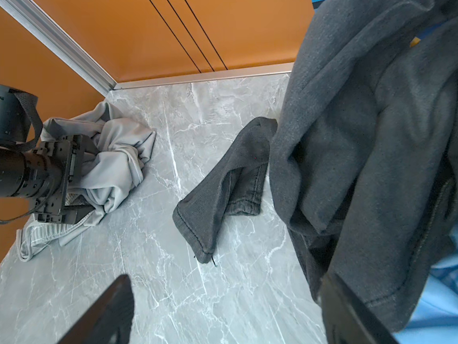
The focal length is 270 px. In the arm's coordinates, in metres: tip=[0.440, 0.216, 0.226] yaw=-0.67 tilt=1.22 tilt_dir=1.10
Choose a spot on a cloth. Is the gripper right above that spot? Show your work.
Cloth: at (228, 193)
Going straight down, the gripper lands at: (337, 339)
Gap right in the image ≈ -0.088 m
Gap up in the image ≈ 0.141 m
Image right, in the arm's axes = (cos(yaw), sin(yaw)) = (cos(-0.67), sin(-0.67)) = (0.784, -0.621)
Image up, in the arm's axes = (-sin(yaw), cos(yaw)) = (0.621, 0.784)
Move = gap right × image right + gap up × image up = -0.088 × (0.784, -0.621) + 0.141 × (0.621, 0.784) = (0.019, 0.165) m
Target = tip + move = (0.440, 0.216) + (0.019, 0.165) = (0.459, 0.381) m
Distance to move = √(0.019² + 0.165²) = 0.166 m
Lined up (within 0.02 m)? 0.166 ≥ 0.02, so no
